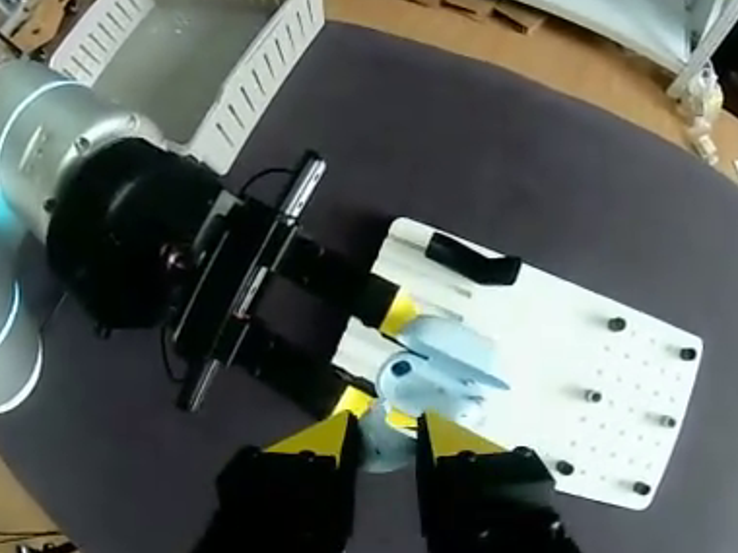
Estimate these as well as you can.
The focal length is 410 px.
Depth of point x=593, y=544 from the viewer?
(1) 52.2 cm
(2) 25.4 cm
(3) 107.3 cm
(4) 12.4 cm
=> 2
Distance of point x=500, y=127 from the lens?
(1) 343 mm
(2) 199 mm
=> 1
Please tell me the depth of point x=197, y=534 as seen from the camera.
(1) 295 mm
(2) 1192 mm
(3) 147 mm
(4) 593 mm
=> 1
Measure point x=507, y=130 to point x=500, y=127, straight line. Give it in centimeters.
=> 0.8 cm
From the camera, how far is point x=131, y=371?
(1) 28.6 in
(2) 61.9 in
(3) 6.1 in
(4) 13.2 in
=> 4
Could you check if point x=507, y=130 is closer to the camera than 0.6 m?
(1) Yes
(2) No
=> 1
